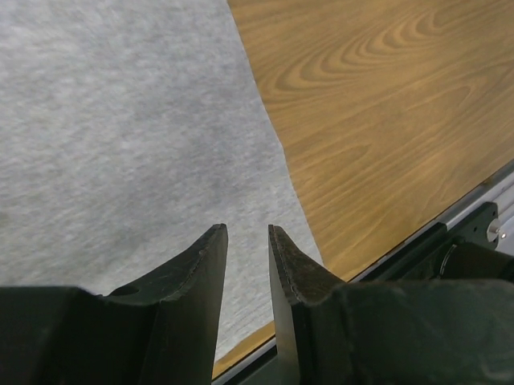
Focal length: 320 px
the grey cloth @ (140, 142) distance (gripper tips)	8 centimetres
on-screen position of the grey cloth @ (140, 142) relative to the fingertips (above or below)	above
